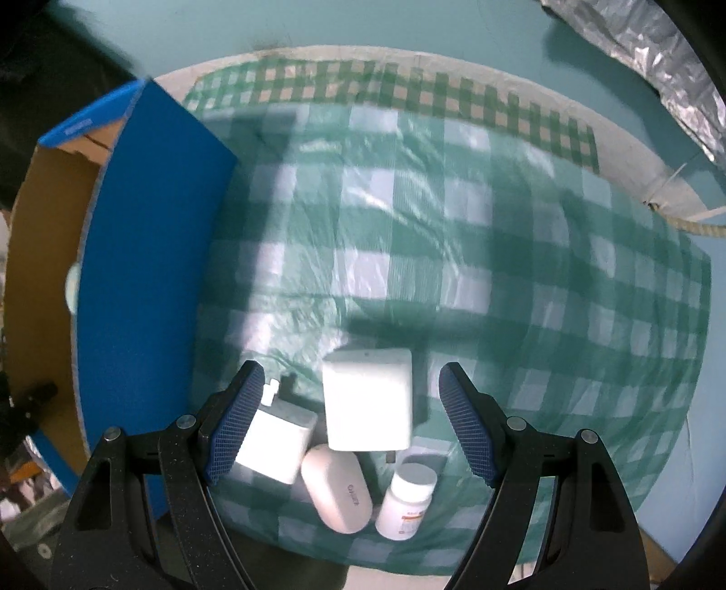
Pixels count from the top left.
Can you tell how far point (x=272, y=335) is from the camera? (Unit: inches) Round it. roughly 7 in
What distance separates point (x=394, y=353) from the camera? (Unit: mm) roughly 158 mm
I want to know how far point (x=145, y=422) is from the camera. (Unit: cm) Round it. roughly 13 cm
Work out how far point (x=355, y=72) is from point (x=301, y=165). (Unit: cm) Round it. roughly 54 cm
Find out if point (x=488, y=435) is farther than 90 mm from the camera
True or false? false
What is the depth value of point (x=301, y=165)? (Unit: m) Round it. roughly 0.19 m
